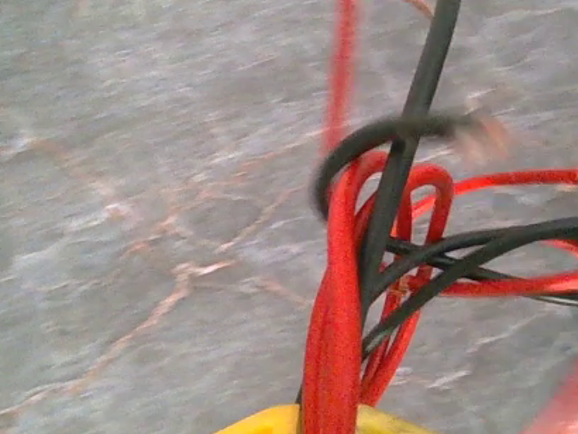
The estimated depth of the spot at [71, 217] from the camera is 6.4 inches.
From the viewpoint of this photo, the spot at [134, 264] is 6.1 inches away.
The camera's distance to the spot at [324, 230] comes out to 6.3 inches.
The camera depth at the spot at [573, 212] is 6.3 inches.
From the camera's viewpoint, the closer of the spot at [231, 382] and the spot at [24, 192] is the spot at [231, 382].
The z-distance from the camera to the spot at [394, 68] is 7.2 inches.
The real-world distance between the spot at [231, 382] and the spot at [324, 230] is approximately 1.9 inches.
